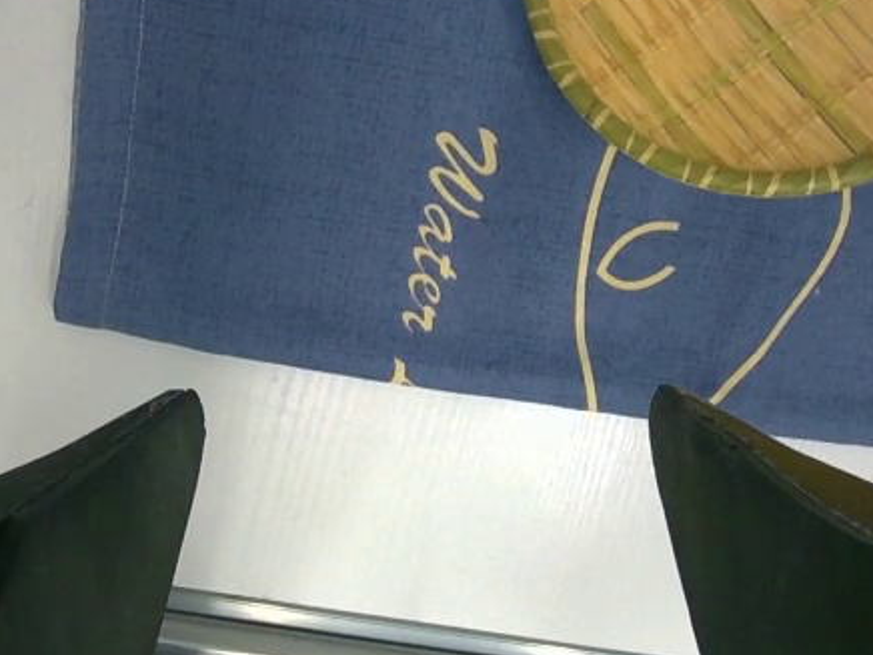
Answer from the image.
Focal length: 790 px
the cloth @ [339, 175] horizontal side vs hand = left
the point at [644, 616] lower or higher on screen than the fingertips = lower
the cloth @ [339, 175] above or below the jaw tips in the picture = above
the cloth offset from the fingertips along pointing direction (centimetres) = 15.9
